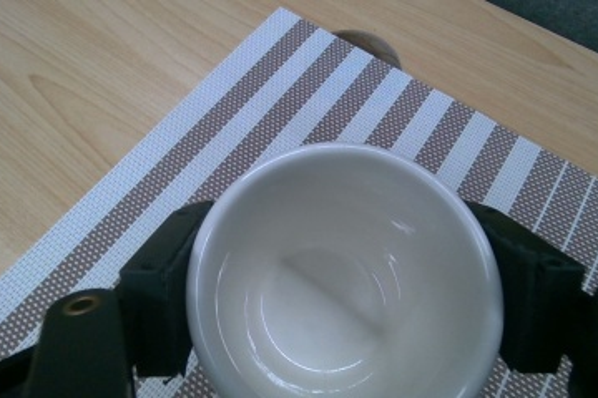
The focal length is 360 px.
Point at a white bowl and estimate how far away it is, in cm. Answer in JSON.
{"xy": [346, 286], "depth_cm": 9.4}
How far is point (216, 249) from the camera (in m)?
0.080
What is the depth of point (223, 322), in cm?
8.2
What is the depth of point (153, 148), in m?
0.162
